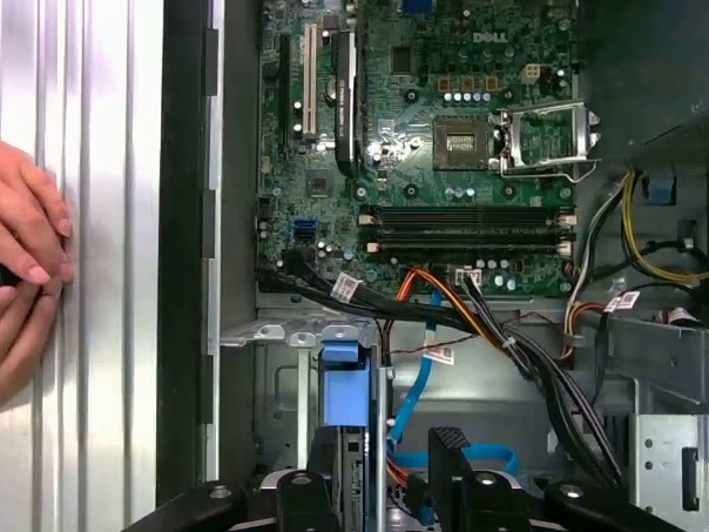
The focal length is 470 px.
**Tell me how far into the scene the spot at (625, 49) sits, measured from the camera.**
30.0 centimetres.

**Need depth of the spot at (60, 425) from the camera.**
39.4 centimetres.

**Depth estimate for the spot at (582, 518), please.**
10.1 centimetres.

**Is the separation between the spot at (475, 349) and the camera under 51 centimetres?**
Yes.

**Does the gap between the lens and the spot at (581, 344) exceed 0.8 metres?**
No.

